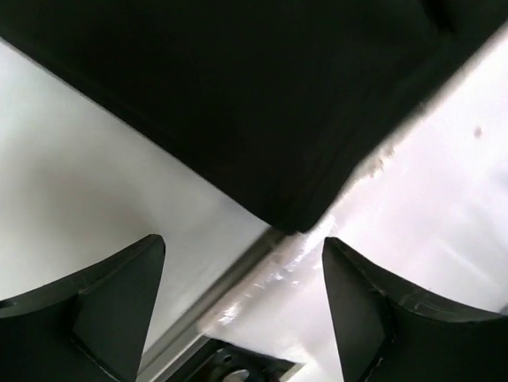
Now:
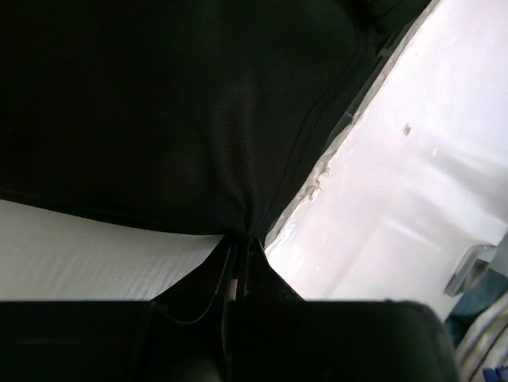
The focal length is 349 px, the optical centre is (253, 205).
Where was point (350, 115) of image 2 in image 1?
[422, 105]
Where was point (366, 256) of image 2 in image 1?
[414, 255]
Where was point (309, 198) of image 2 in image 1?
[371, 175]
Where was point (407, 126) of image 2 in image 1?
[479, 129]
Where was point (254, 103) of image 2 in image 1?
[341, 73]
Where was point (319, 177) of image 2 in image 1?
[383, 158]
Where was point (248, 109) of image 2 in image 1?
[334, 77]
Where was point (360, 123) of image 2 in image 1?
[432, 116]
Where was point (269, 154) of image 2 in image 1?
[344, 123]
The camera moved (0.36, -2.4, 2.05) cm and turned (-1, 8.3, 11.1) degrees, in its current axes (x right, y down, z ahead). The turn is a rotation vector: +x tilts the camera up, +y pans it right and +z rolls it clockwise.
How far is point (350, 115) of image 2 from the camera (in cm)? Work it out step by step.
Match in image 1: (422, 105)
Lens distortion: small
Without the rotation = (422, 105) rotated by (1, -8.3, -11.1) degrees = (343, 79)
Disparity in y = 79 - 115 = -36 px
Pixels from centre = 79 - 205 = -126 px
Depth = (focal length * move down - pixels from centre * move ahead) / disparity = (349 * (-2.4) - (-126) * 2.05) / (-36) = (-837.6 - (-258.3)) / (-36) = -579.3 / (-36) = 16.1 cm
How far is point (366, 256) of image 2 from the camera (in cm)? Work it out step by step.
Match in image 1: (414, 255)
Lens distortion: small
Without the rotation = (414, 255) rotated by (1, -8.3, -11.1) degrees = (362, 221)
Disparity in y = 221 - 256 = -35 px
Pixels from centre = 221 - 205 = 16 px
Depth = (focal length * move down - pixels from centre * move ahead) / disparity = (349 * (-2.4) - 16 * 2.05) / (-35) = (-837.6 - 32.8) / (-35) = -870.4 / (-35) = 24.9 cm
